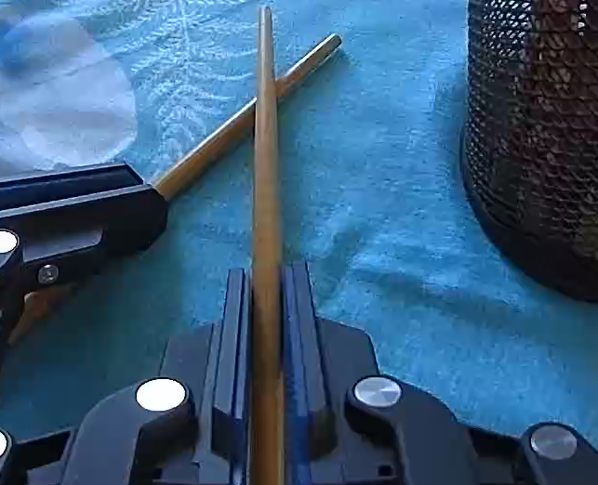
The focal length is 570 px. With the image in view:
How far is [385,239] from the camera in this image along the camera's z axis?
13.5 cm

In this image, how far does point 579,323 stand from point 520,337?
14 millimetres

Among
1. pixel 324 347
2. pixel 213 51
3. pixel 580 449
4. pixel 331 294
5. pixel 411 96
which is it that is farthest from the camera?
pixel 213 51

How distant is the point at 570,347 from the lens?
0.113m

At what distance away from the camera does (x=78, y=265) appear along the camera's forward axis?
0.393ft

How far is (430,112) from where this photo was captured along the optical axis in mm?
150

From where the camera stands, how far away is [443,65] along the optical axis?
0.515 feet

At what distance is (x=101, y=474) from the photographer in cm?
6.7

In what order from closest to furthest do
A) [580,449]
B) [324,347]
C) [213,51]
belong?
[580,449]
[324,347]
[213,51]

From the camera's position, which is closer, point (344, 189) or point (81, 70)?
point (344, 189)

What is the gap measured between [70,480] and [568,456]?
0.218ft

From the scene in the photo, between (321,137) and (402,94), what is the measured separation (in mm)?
27

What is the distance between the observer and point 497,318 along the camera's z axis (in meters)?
0.119

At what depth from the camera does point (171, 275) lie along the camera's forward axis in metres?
0.141

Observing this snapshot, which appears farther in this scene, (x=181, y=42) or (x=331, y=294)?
(x=181, y=42)

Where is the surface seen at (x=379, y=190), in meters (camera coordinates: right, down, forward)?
(0.020, -0.013, 0.142)

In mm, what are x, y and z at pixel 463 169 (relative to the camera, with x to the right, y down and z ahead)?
(41, -17, 137)

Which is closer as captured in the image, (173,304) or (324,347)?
(324,347)

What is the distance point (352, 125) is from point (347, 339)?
0.072m

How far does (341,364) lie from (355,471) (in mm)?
22

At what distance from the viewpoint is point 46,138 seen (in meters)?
0.175

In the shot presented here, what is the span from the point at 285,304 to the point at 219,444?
0.119 ft

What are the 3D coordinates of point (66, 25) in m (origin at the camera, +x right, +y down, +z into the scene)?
(-0.094, -0.085, 0.205)
